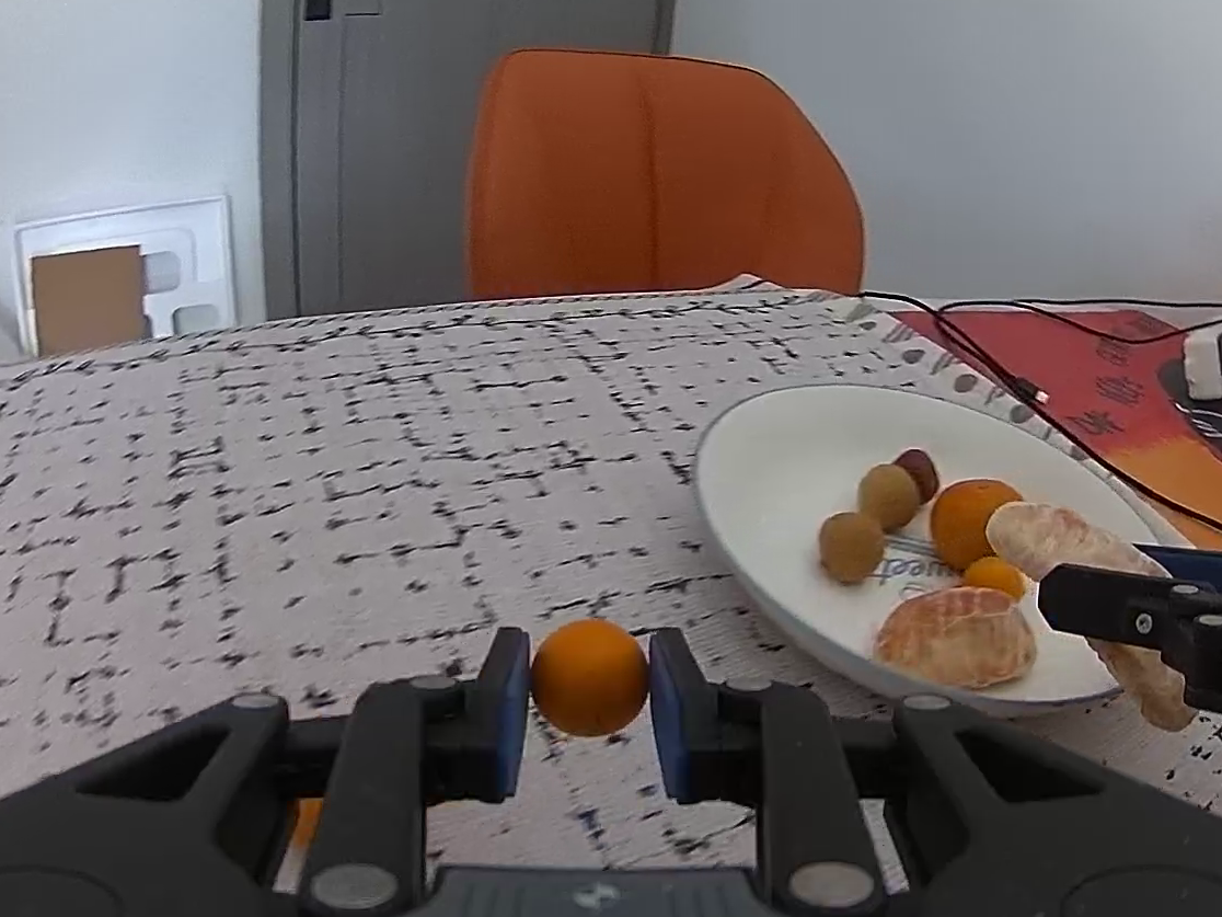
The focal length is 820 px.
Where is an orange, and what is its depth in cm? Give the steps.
Location: (587, 674)
Edge pixels: (589, 619), (589, 736)
Size in pixels = 736 - 619 = 117 px
Real size ≈ 2.1 cm
Depth = focal length × real size / size in pixels = 820 × 2.1 / 117 = 14.7 cm
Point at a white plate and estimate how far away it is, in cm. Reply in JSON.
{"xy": [781, 461], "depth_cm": 34.3}
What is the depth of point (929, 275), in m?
1.137
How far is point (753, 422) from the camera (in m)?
0.344
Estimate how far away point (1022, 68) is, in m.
0.894
